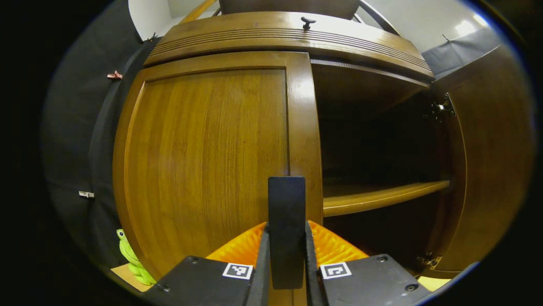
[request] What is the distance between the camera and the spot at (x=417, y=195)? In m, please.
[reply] 0.175 meters
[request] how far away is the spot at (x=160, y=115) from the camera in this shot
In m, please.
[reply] 0.175 meters
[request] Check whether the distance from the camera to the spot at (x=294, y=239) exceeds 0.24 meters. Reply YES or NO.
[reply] NO
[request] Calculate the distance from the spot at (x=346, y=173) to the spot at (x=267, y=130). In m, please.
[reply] 0.478 meters
